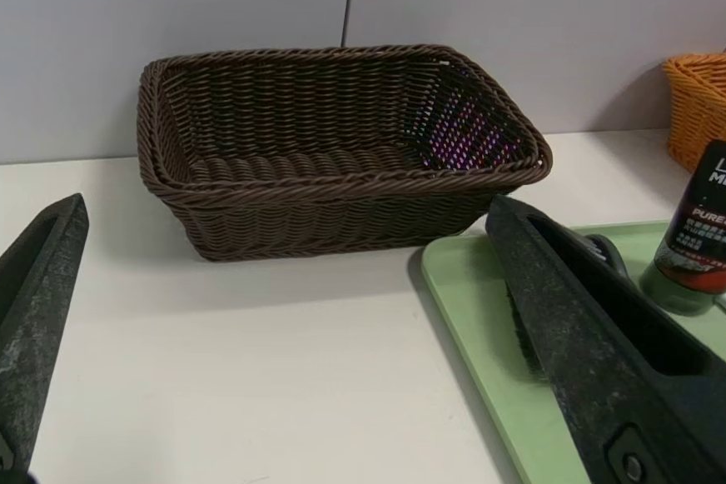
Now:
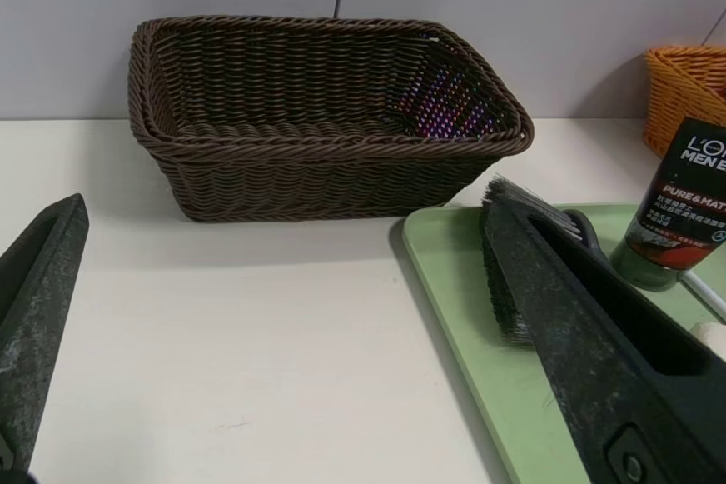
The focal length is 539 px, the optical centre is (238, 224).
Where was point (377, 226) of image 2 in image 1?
[395, 257]
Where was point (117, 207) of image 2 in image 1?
[131, 248]
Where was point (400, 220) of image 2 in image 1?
[419, 250]
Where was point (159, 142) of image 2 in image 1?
[170, 189]
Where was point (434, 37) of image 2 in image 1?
[444, 60]
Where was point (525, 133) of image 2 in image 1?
[543, 160]
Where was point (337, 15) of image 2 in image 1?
[345, 42]
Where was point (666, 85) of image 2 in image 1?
[688, 96]
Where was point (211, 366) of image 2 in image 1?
[231, 414]
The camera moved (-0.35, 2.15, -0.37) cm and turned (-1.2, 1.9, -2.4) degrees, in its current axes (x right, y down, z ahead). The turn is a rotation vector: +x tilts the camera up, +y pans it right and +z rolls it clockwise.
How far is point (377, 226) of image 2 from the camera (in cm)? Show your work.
Match in image 1: (395, 257)
Lens distortion: small
Without the rotation = (395, 257) rotated by (1.2, -1.9, 2.4) degrees = (374, 252)
Parallax in y = 252 - 226 = 26 px
Pixels from centre = 252 - 224 = 28 px
Depth = (focal length * move down - pixels from centre * move ahead) / parallax = (539 * 2.15 - 28 * (-0.37)) / 26 = (1158.85 - (-10.36)) / 26 = 1169.21 / 26 = 45.0 cm
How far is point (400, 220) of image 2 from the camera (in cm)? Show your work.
Match in image 1: (419, 250)
Lens distortion: small
Without the rotation = (419, 250) rotated by (1.2, -1.9, 2.4) degrees = (398, 246)
Parallax in y = 246 - 220 = 26 px
Pixels from centre = 246 - 224 = 22 px
Depth = (focal length * move down - pixels from centre * move ahead) / parallax = (539 * 2.15 - 22 * (-0.37)) / 26 = (1158.85 - (-8.14)) / 26 = 1166.99 / 26 = 44.9 cm
